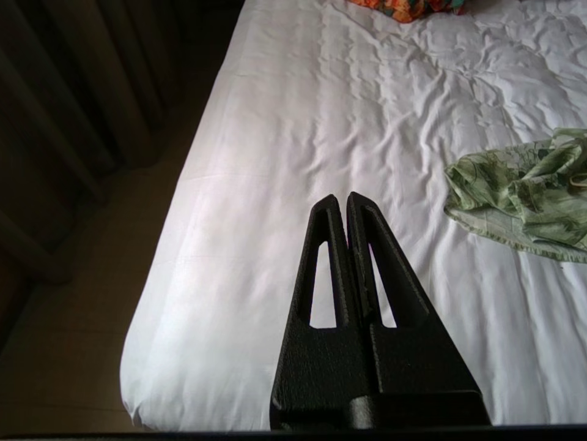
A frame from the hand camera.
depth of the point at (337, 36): 94cm
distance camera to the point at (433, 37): 93cm
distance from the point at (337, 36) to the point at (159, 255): 67cm
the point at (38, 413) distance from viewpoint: 104cm
